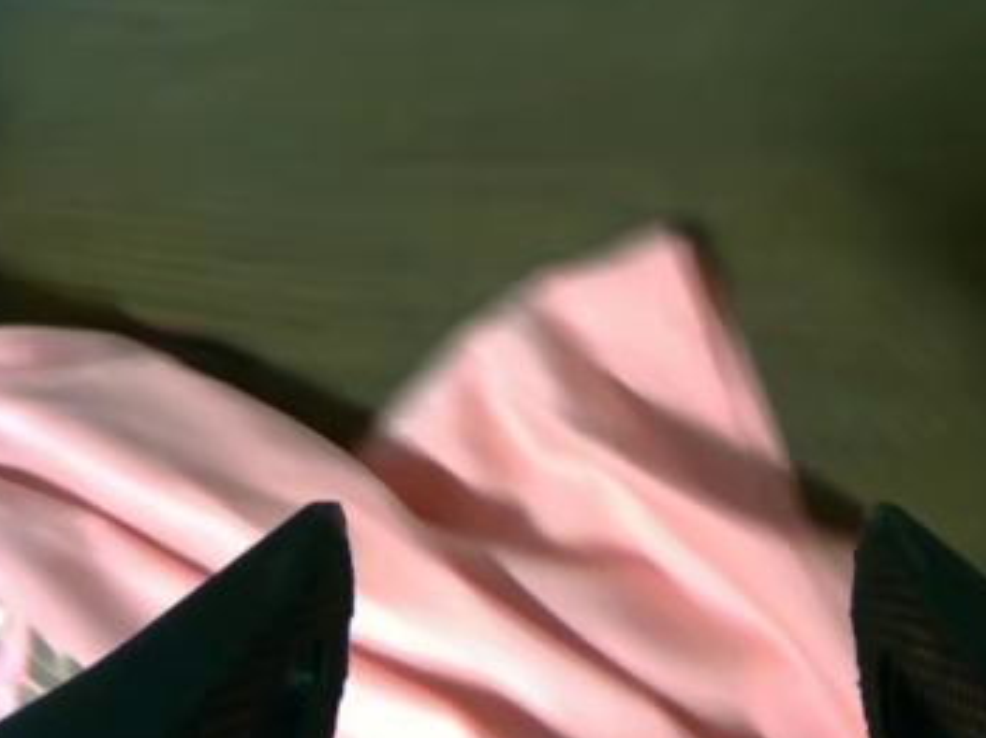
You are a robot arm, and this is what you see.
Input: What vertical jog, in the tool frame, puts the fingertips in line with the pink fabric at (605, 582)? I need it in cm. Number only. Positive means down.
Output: 11.1
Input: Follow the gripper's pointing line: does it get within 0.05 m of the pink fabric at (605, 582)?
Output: no
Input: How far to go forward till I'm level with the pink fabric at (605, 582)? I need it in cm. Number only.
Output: 11.1
